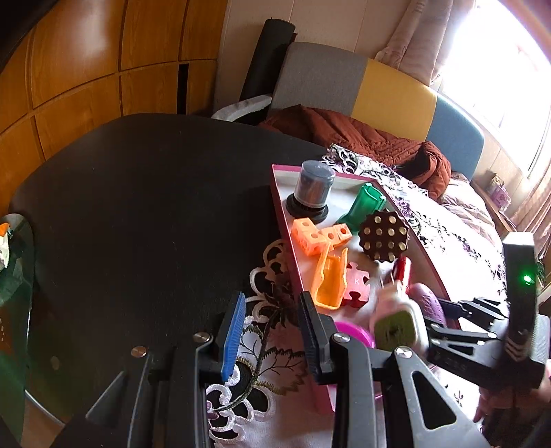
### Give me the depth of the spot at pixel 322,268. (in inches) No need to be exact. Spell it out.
seven inches

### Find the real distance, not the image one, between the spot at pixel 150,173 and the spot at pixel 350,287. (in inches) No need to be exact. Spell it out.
thirteen inches

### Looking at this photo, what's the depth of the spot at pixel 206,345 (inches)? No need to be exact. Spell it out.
three inches

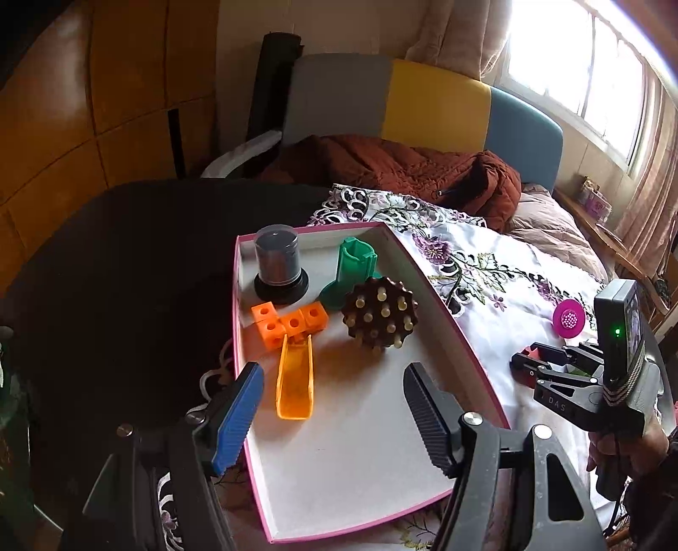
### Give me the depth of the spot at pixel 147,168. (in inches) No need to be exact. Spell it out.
twenty-nine inches

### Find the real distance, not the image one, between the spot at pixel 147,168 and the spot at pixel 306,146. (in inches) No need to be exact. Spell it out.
twenty-six inches

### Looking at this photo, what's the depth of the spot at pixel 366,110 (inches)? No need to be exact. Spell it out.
twenty-nine inches

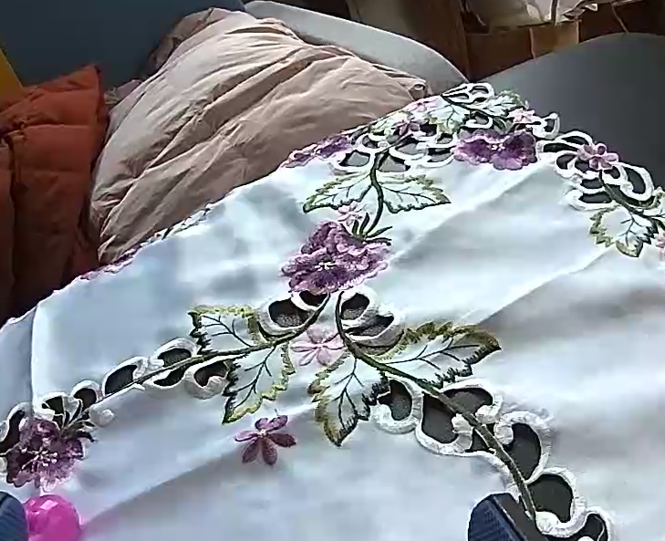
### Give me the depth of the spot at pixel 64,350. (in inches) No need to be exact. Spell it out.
fourteen inches

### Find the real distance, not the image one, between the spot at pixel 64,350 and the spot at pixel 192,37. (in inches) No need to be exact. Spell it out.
twenty-one inches

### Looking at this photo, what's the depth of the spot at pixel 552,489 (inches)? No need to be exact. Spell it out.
eight inches

